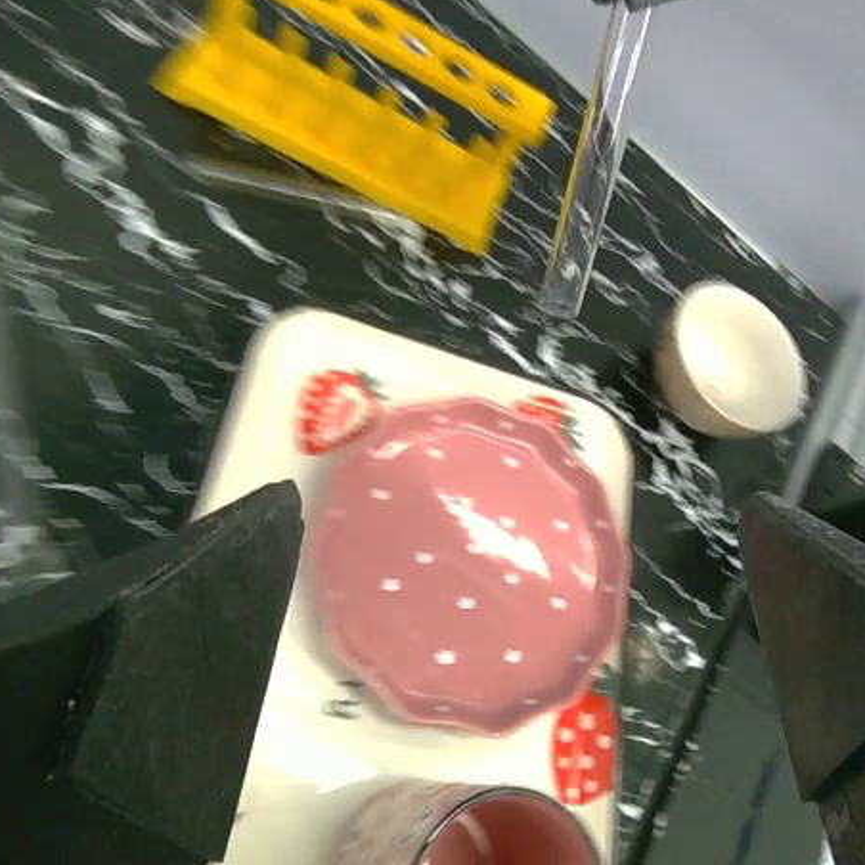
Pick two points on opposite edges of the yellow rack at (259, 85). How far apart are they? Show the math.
True size ≈ 22.5 cm
Edge pixels: (207, 11), (511, 165)
Size in the image = √((511 - 207)² + (165 - 11)²) = 341 px
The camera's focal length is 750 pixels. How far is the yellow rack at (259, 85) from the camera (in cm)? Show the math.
Distance from the camera = focal length × true size / size in the image = 750 × 22.5 / 341 = 49.5 cm
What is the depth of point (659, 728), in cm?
47.0
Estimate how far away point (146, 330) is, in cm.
42.5
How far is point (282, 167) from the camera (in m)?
0.509
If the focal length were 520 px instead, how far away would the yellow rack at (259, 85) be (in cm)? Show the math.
Distance from the camera = focal length × true size / size in the image = 520 × 22.5 / 341 = 34.3 cm
